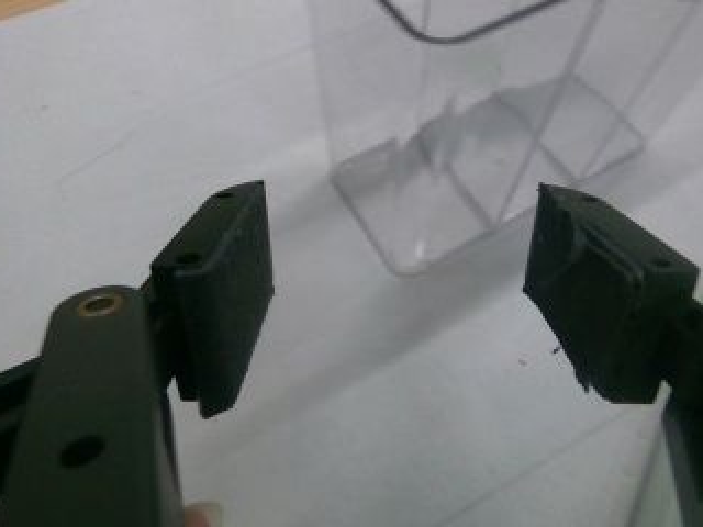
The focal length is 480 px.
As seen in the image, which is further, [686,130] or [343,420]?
[686,130]

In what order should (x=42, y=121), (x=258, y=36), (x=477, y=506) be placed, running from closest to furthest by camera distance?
1. (x=477, y=506)
2. (x=42, y=121)
3. (x=258, y=36)

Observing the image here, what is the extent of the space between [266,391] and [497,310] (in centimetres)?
8.4

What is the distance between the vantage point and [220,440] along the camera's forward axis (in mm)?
151

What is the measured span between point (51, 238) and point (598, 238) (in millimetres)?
190

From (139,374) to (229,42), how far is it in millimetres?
213

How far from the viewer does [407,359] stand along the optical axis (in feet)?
0.526

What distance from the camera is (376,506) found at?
0.140 m

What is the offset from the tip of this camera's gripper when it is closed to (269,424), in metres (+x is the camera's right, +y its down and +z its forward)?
(-0.035, 0.056, 0.045)

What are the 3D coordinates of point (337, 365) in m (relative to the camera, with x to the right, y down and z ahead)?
(-0.005, 0.034, 0.160)

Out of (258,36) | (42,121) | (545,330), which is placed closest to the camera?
(545,330)

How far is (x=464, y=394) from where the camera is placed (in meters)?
0.154

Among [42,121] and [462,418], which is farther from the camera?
[42,121]

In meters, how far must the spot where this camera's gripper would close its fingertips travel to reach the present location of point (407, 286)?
0.067

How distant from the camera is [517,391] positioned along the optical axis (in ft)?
0.505

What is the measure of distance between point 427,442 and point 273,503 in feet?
0.163

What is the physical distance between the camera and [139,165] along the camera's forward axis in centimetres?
20.2

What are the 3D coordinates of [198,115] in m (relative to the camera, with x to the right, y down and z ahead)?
(-0.067, -0.066, 0.214)

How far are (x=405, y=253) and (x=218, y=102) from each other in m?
0.113

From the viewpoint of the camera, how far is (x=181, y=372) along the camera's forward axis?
0.084m

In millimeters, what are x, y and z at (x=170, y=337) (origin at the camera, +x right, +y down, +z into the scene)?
(-30, 12, 81)

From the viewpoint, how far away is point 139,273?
0.179 metres

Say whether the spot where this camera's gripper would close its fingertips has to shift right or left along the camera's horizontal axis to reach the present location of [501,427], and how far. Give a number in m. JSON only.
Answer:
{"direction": "right", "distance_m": 0.039}

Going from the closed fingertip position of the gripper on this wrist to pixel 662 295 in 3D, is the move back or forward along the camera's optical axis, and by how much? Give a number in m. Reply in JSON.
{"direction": "back", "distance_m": 0.032}

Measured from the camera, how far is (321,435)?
0.150 meters

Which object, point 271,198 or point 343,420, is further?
point 271,198

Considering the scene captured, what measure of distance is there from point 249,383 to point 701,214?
18.3 cm
